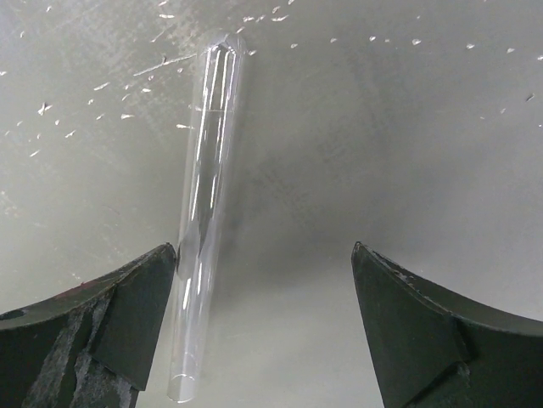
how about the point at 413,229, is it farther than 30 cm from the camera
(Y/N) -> N
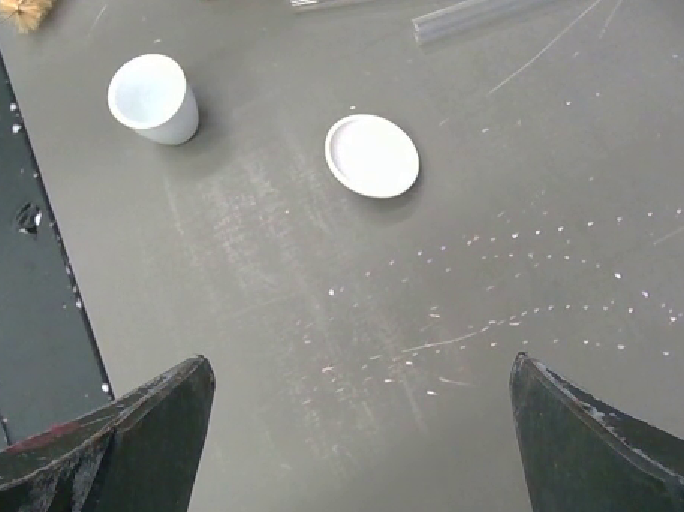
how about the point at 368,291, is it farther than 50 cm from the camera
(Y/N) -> N
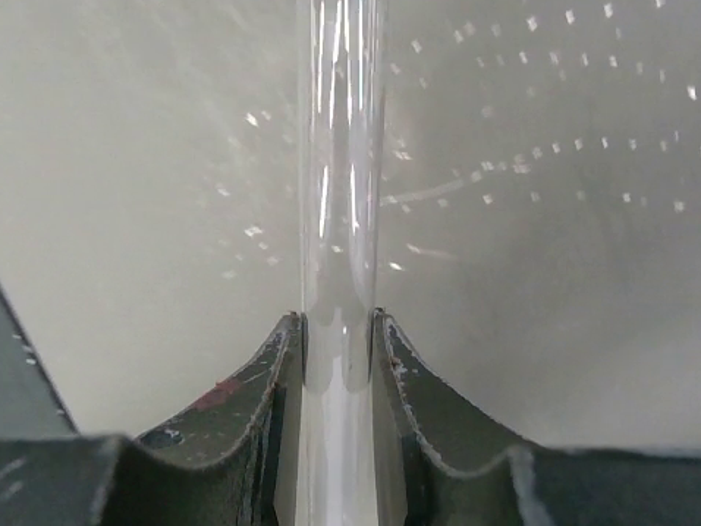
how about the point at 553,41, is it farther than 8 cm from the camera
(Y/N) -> Y
